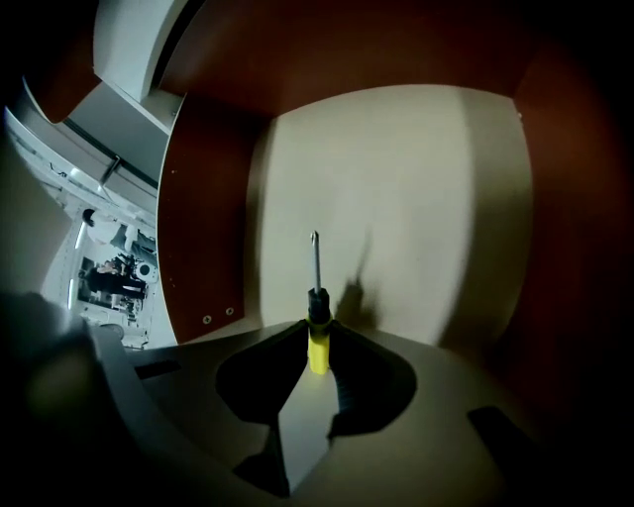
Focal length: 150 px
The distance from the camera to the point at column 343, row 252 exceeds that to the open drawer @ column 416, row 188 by 2.9 cm.
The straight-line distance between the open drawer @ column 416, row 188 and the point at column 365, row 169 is 3.7 cm.
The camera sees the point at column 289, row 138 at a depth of 12.5 cm.
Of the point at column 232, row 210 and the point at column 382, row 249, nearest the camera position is the point at column 382, row 249.
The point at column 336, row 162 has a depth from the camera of 10.5 cm.
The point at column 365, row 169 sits 9.5 cm from the camera.
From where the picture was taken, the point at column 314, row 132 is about 11.2 cm away.
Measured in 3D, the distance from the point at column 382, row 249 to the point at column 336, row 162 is 7.3 cm.
